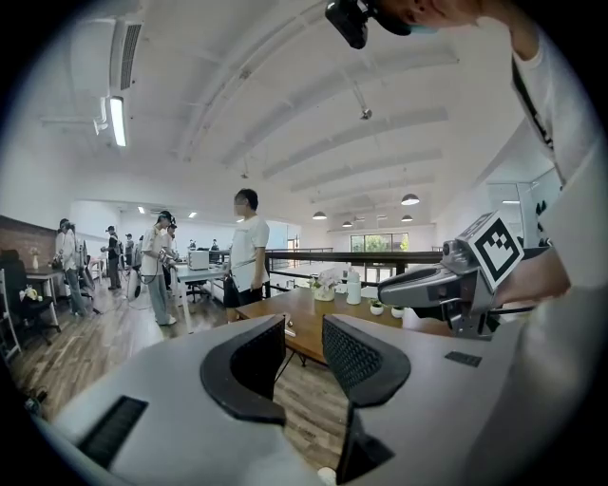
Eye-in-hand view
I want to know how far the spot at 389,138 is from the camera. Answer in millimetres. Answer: About 2751 mm from the camera.
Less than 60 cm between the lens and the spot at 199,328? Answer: no
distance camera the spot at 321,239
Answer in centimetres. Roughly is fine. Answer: Approximately 618 cm.
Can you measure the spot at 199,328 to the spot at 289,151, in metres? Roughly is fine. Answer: approx 4.45 m
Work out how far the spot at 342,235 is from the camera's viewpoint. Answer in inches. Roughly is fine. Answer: About 243 in.
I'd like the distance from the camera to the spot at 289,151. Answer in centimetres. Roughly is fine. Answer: Somewhere near 363 cm.
